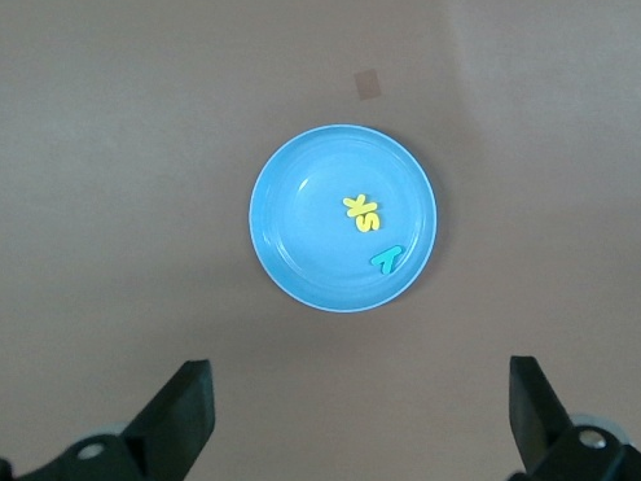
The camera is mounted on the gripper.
Input: Tell me how wide the blue plate is. Answer in cm. Don't use digits.
Output: twenty centimetres
Input: What's the camera's distance to the blue plate, in cm? Don't use digits.
Output: fifty-five centimetres
